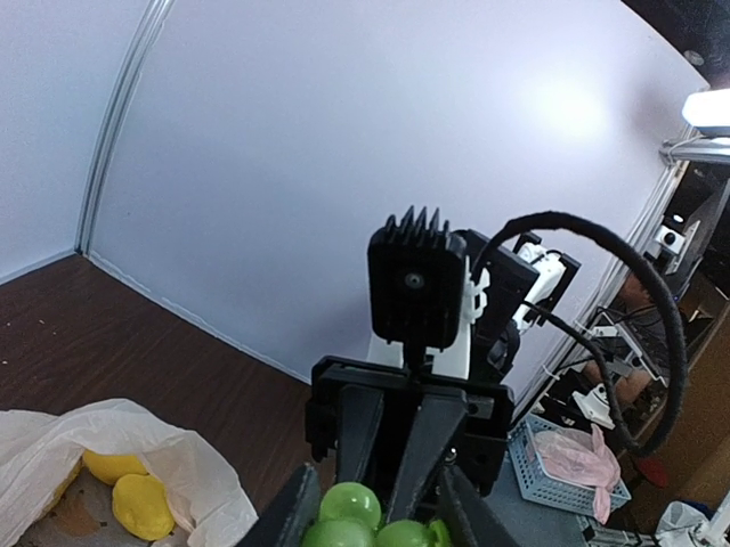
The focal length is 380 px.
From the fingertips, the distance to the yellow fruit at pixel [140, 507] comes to 13 inches.
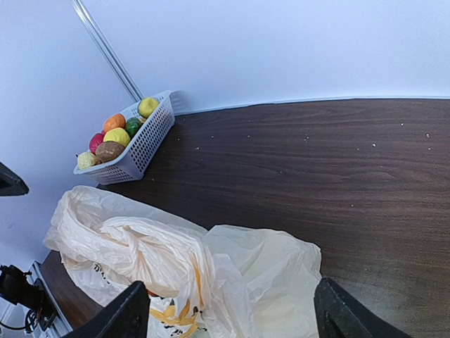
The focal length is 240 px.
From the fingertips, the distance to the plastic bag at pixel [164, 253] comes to 3 inches.
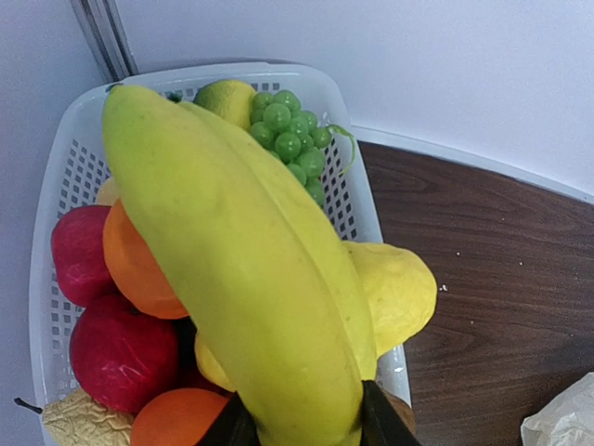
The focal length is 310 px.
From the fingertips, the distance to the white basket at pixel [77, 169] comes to 11 inches.
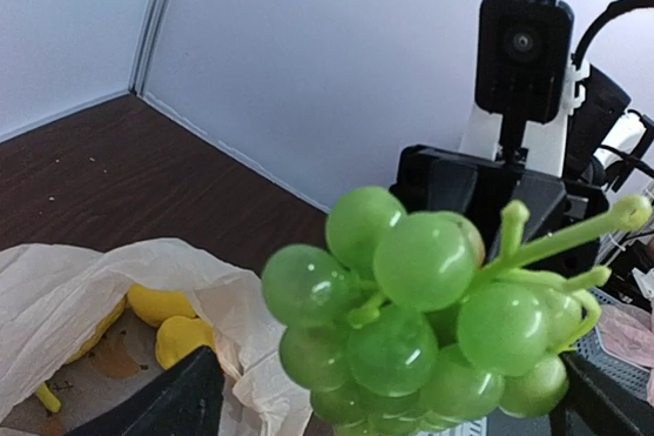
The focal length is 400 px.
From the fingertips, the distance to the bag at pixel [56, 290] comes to 10 inches.
